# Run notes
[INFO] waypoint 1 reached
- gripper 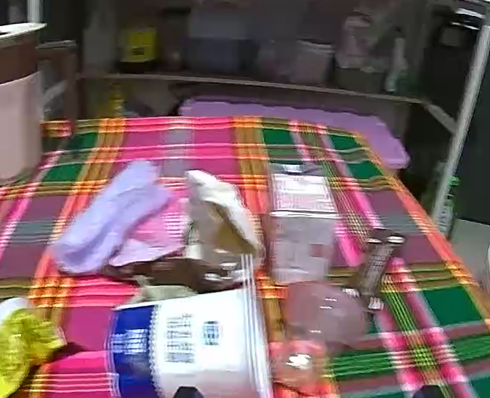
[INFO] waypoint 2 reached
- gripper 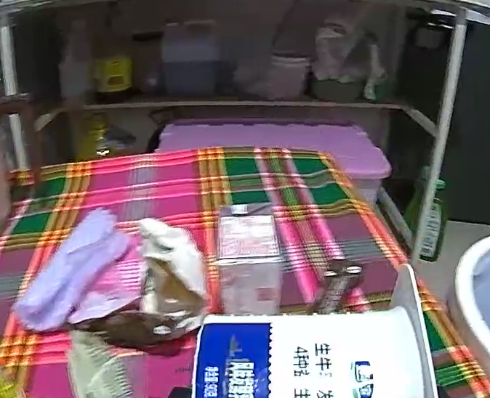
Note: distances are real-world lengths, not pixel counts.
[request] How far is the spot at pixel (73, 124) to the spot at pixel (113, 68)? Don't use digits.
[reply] Twenty-six centimetres
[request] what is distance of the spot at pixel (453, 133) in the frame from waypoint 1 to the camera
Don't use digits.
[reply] One hundred centimetres
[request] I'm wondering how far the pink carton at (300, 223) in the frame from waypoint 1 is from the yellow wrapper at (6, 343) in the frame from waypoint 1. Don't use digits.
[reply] Seventeen centimetres
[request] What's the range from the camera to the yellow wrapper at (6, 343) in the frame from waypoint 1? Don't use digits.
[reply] Eighteen centimetres
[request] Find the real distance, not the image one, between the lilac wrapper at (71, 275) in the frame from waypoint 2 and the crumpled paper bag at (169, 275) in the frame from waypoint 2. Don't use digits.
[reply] Eight centimetres
